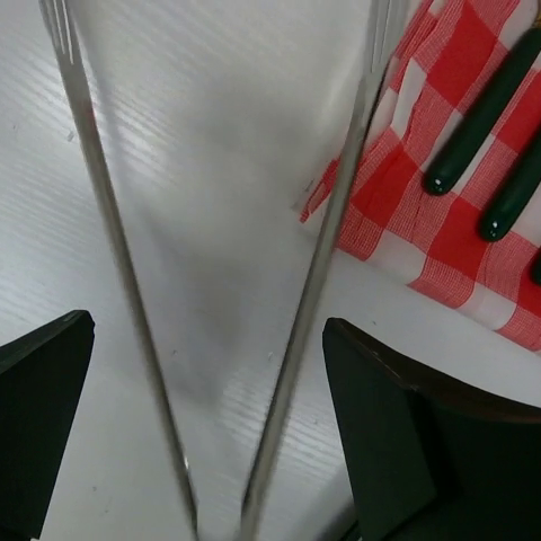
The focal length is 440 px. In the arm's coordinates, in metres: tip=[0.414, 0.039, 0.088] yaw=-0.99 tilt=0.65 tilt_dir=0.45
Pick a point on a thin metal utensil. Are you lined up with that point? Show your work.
Thin metal utensil: pixel (77, 98)
Spot straight below the gripper: (197, 274)
Offset right in the image ≈ -0.052 m
Offset up in the image ≈ 0.081 m
Image right, in the arm's axes = (cos(yaw), sin(yaw)) = (cos(-0.99), sin(-0.99)) = (0.549, -0.836)
Image up, in the arm's axes = (-sin(yaw), cos(yaw)) = (0.836, 0.549)
Move = offset right × image right + offset up × image up = -0.052 × (0.549, -0.836) + 0.081 × (0.836, 0.549) = (0.039, 0.088) m
Goal = tip + move = (0.414, 0.039) + (0.039, 0.088) = (0.453, 0.127) m
Distance to move = √(0.039² + 0.088²) = 0.096 m
Lined up (within 0.02 m)? 0.096 ≥ 0.02, so no
